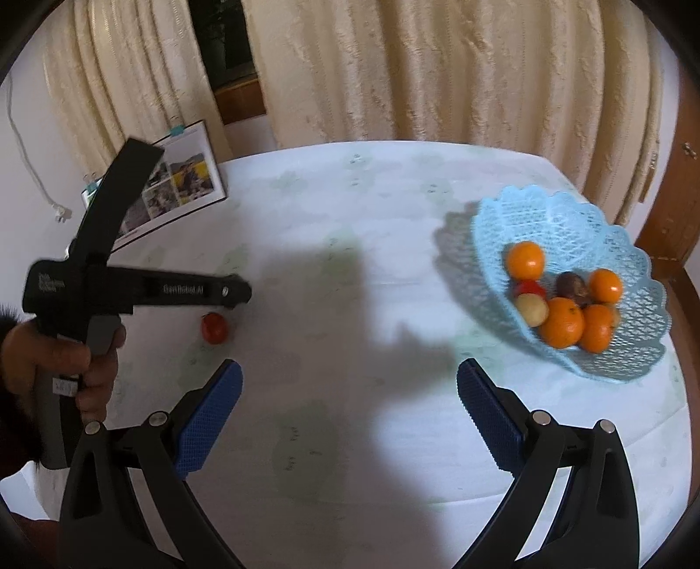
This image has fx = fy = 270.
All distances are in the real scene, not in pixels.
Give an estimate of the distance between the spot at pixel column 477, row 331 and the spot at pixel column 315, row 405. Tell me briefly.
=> They're about 0.13 metres apart.
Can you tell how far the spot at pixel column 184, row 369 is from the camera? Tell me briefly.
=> Roughly 0.20 metres from the viewpoint.
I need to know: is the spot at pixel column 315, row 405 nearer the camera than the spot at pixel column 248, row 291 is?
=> Yes
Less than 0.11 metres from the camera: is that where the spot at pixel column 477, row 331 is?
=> No
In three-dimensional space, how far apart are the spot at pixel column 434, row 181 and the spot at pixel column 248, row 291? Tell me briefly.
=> approx 0.28 metres
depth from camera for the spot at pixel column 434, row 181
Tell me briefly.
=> Estimated at 0.34 metres.
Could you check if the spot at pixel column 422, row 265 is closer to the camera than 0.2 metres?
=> No
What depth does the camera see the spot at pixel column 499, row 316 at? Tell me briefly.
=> I'd estimate 0.20 metres.
